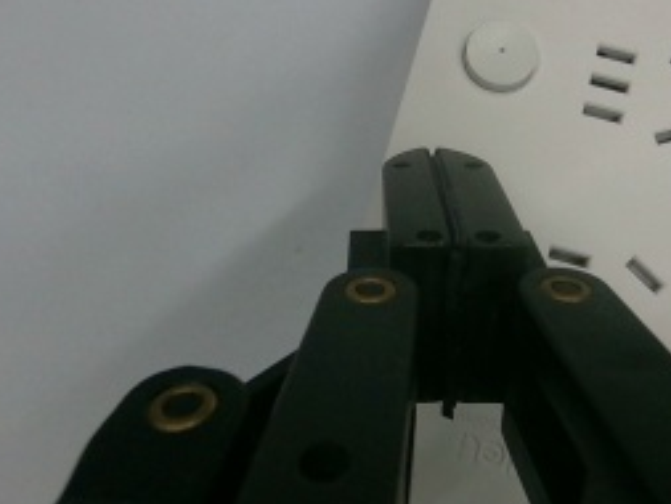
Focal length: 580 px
Range to the power strip near (606,96)? Give it in cm.
Around 10.7 cm
Range to the spot at pixel (240,393)? Give it in cm.
Around 6.5 cm
Range to the spot at pixel (224,269)? Give it in cm.
Around 14.4 cm
Range to the spot at pixel (237,444)? Give it in cm.
Around 6.0 cm
Range to the spot at pixel (497,425)? Give it in cm.
Around 9.2 cm
Range to the spot at pixel (91,136)? Give it in cm.
Around 15.3 cm
Determine the distance from the power strip near (606,96) to the spot at pixel (165,110). Give it in cm.
Around 10.6 cm
How far is the spot at pixel (165,110) from me, looking through this camera? Give it in cm.
Around 15.2 cm
